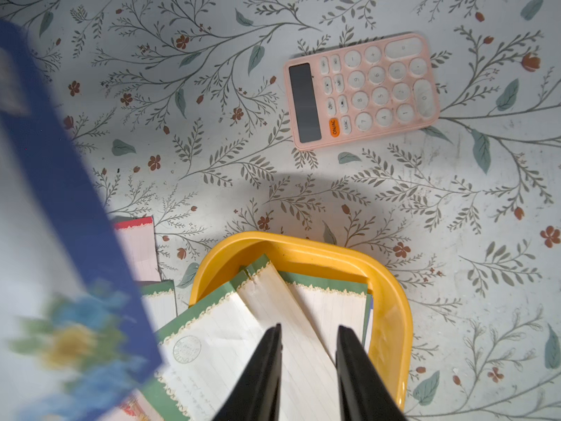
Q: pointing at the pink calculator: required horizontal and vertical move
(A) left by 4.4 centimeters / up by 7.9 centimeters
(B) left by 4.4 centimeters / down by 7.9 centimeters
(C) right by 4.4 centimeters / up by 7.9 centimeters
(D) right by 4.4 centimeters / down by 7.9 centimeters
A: C
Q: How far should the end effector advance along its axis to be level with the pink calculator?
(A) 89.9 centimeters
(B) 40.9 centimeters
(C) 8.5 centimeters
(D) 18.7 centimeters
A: D
